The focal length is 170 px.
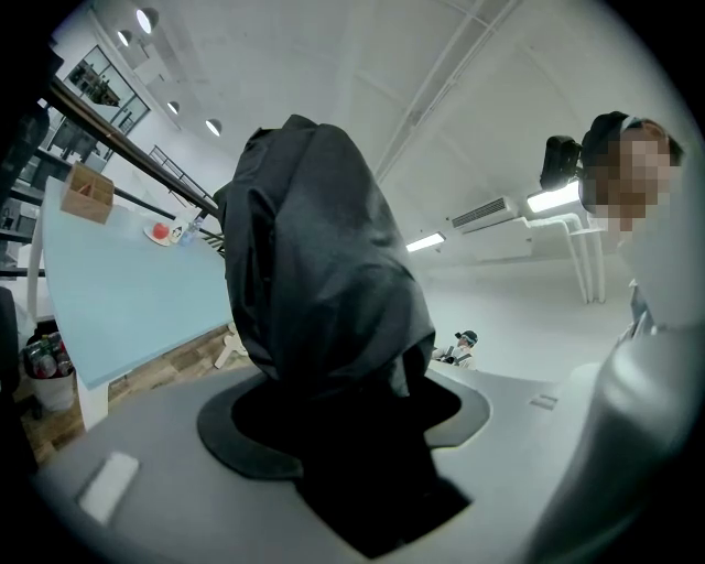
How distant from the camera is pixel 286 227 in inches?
2.49

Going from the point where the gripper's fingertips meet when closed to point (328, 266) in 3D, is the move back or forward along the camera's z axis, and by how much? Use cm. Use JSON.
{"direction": "back", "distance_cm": 4.7}

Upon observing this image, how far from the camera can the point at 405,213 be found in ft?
11.449

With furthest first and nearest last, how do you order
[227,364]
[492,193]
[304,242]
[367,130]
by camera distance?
[367,130]
[492,193]
[227,364]
[304,242]

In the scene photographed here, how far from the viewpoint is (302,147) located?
0.067 m

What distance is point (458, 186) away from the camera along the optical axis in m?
2.099

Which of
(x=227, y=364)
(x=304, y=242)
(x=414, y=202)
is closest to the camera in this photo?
(x=304, y=242)

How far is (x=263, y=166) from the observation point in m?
0.066

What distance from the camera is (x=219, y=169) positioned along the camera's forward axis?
351.2 centimetres

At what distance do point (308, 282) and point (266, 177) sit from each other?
5.3 cm

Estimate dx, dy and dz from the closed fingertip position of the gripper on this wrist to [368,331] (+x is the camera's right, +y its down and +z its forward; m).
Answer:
(0.000, -0.032, -0.046)

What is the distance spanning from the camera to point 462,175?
6.261 ft

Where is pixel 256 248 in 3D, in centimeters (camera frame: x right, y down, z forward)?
(-4.0, -1.3, 6.6)

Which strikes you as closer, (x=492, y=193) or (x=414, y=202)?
(x=492, y=193)

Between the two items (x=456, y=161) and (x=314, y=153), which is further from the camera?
(x=456, y=161)

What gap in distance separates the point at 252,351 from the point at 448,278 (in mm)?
4637

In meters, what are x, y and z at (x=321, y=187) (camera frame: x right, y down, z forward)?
(-0.012, -0.039, 0.067)

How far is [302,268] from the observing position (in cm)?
6.3

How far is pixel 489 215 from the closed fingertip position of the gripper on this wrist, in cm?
237.1

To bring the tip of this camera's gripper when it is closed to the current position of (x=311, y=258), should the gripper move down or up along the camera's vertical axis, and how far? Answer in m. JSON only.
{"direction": "up", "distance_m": 0.061}

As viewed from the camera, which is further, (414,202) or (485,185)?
(414,202)

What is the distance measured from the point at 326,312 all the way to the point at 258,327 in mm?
35

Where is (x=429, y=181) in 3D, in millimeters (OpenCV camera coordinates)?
(1366, -1624, 2394)

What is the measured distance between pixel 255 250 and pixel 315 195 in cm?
3.5

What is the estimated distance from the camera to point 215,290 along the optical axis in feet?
2.144

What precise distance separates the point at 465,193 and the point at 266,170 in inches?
120.17

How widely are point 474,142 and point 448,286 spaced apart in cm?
325.2
